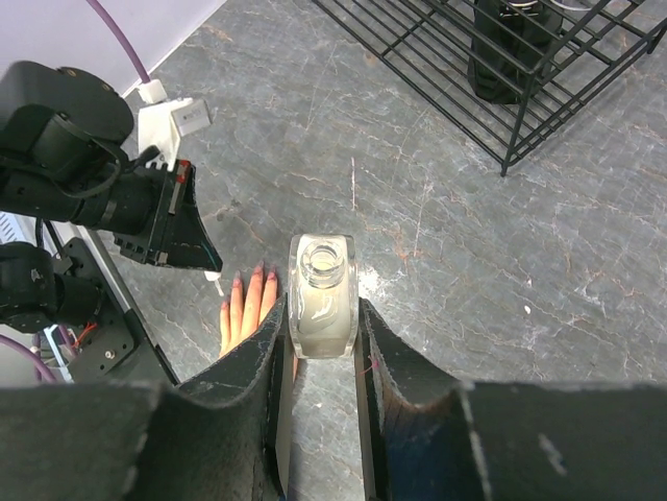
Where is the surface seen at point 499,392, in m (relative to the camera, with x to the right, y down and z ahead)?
(0.017, 0.014, 0.041)

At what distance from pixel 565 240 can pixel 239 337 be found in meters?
0.353

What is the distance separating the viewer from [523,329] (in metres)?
0.396

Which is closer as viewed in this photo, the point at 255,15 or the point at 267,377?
the point at 267,377

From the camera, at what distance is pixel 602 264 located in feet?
1.278

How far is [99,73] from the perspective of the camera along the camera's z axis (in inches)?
25.14

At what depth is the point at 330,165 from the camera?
499 millimetres

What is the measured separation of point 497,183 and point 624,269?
5.72 inches

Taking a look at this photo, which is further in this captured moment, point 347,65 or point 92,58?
point 92,58

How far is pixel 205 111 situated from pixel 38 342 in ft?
1.413

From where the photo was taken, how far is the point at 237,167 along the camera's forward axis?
1.767 ft

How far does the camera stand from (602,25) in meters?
0.436

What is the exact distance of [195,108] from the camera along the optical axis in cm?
36.7

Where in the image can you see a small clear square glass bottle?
[322,282]

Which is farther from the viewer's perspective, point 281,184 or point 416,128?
point 281,184

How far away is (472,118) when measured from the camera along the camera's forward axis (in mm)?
455

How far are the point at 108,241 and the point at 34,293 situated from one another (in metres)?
0.157

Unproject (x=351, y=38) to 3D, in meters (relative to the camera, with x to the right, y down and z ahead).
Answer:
(0.027, -0.281, 0.535)
